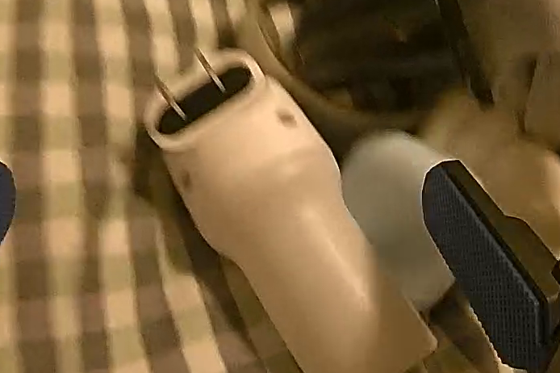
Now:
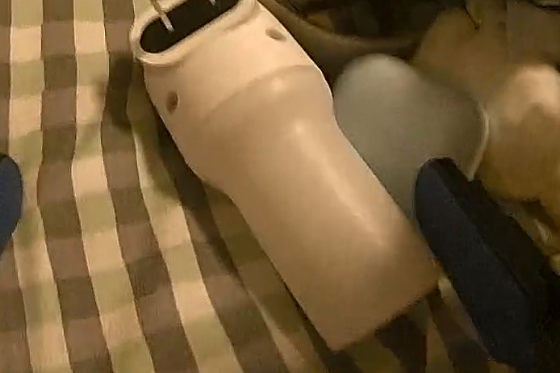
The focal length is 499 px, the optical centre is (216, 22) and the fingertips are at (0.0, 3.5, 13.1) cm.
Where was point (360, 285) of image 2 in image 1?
[357, 354]
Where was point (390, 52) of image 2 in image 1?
[400, 127]
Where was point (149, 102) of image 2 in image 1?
[167, 175]
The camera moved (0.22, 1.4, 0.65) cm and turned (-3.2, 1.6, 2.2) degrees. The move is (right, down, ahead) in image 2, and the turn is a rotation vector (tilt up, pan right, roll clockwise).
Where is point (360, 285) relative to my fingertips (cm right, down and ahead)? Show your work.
Same point in image 1: (357, 354)
Lens distortion: too large to triangulate
Depth by eye ≈ 9.2 cm
Right of the camera ≈ 3.0 cm
Down from the camera ≈ 5.6 cm
From the fingertips = (right, down, depth) - fingertips = (3.0, 5.6, 9.2) - (0.0, 3.5, 13.1) = (3.0, 2.1, -3.9) cm
Between the fingers? maybe
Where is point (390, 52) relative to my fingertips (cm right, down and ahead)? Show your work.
Same point in image 1: (400, 127)
Lens distortion: too large to triangulate
Depth by eye ≈ 14.5 cm
Right of the camera ≈ 5.3 cm
Down from the camera ≈ 0.9 cm
From the fingertips = (right, down, depth) - fingertips = (5.3, 0.9, 14.5) - (0.0, 3.5, 13.1) = (5.3, -2.6, 1.4) cm
Between the fingers? no
